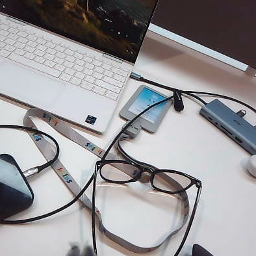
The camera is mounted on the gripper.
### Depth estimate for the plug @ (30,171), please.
roughly 358 millimeters

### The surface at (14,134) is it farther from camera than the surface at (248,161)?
nope

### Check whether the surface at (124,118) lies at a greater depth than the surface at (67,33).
nope

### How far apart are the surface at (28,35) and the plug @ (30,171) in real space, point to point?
roughly 316 millimeters

